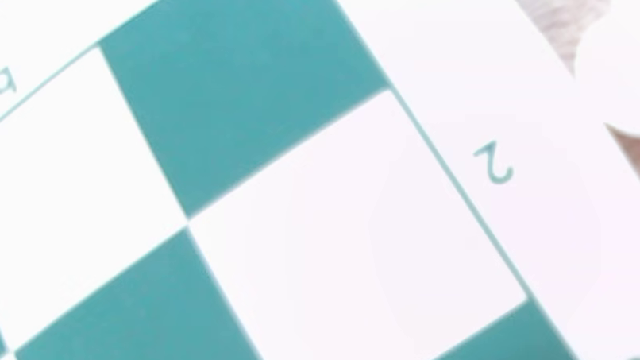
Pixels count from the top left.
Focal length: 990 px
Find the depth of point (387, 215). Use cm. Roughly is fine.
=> The camera is 14 cm from point (387, 215).
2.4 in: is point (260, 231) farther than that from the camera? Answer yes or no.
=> Yes.
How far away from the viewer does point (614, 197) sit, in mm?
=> Somewhere near 136 mm.
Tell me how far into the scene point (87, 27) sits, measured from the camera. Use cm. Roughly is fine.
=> Point (87, 27) sits about 16 cm away.
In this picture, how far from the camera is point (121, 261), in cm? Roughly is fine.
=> Depth: 15 cm.
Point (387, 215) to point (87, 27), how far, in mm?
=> roughly 64 mm
